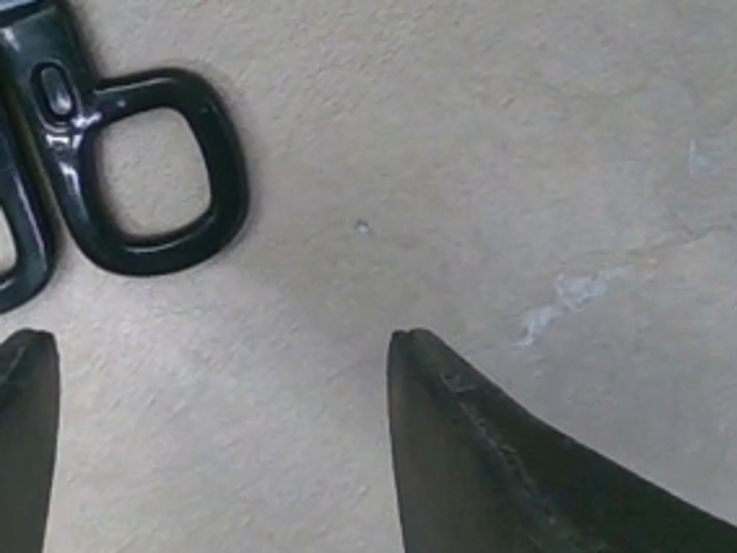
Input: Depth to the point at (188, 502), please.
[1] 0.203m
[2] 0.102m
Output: 1
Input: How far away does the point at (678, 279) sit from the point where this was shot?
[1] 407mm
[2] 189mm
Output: 2
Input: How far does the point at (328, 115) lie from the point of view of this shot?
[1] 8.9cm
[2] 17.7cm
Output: 2
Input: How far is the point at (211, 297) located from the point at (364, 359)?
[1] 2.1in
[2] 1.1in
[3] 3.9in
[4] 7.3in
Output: 2
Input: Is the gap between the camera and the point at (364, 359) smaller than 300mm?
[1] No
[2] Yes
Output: 2
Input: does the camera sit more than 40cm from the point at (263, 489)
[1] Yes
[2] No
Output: 2
